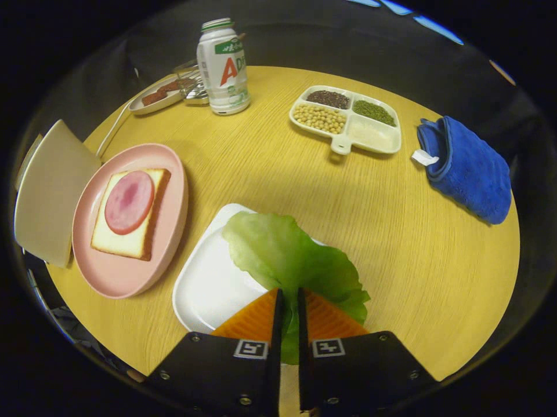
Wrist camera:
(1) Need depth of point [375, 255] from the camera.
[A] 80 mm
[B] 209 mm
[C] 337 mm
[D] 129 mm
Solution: [B] 209 mm
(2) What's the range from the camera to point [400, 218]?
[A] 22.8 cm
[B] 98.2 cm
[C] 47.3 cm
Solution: [A] 22.8 cm
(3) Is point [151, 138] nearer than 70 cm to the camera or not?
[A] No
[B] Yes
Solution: [B] Yes
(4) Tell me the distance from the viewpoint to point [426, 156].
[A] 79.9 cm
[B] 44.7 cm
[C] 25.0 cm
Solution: [C] 25.0 cm
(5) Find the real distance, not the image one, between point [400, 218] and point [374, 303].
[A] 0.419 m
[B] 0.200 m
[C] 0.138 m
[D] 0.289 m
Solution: [C] 0.138 m
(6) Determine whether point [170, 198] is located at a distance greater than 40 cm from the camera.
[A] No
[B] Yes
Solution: [A] No
